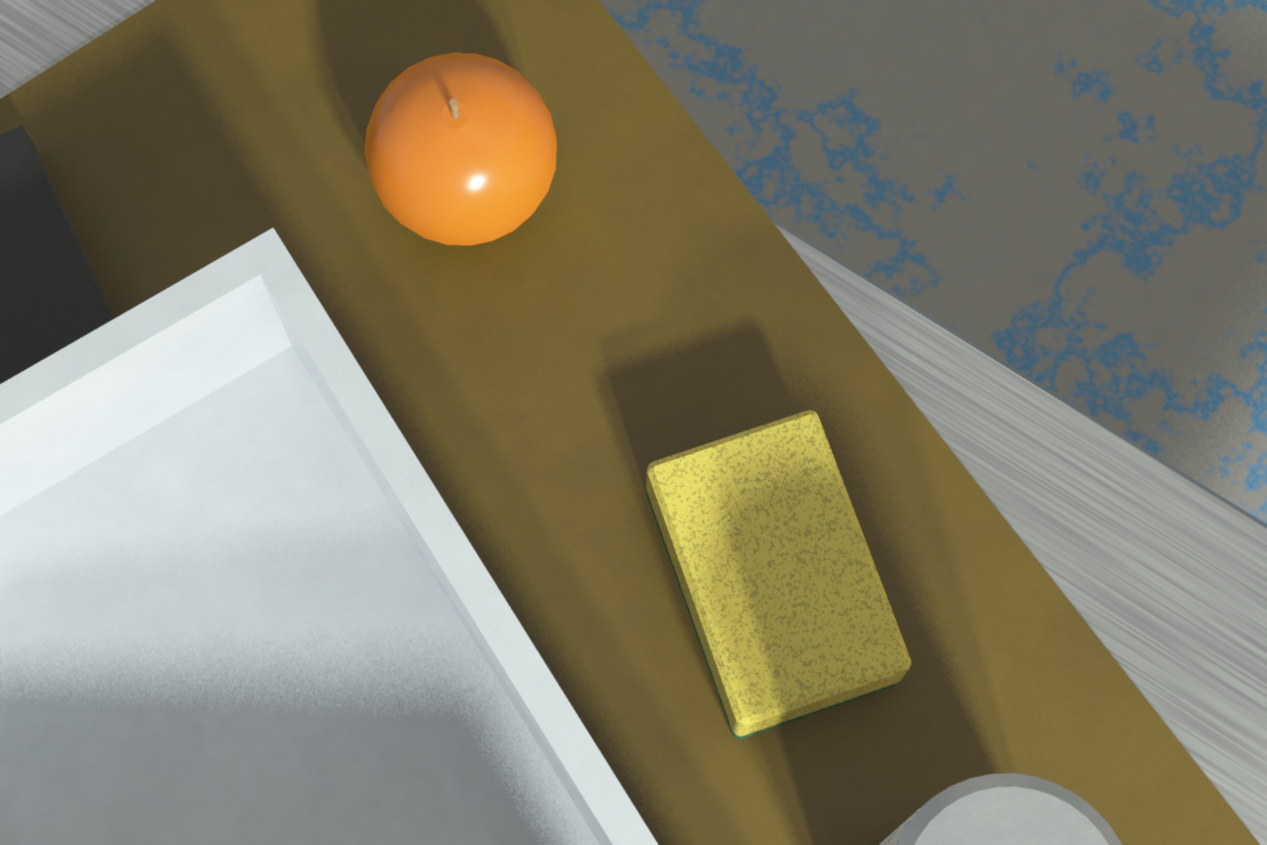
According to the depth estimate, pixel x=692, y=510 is 73.5 cm from the camera.
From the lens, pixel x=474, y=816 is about 73.9 cm away.
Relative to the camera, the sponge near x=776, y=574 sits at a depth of 73.0 cm.
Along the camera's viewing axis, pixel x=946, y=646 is 75.7 cm out.
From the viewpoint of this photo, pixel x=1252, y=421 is 146.9 cm away.
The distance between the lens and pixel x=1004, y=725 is 75.1 cm.
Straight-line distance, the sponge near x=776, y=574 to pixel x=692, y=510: 3.3 cm.
